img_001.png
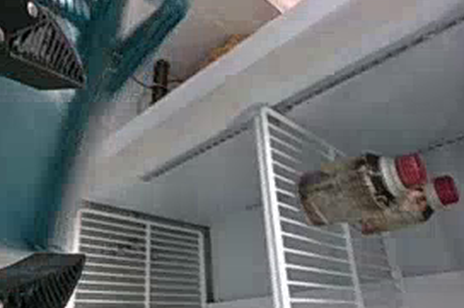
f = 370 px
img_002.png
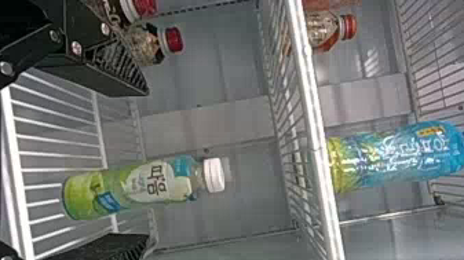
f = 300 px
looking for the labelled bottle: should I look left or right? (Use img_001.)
right
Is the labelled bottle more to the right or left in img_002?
left
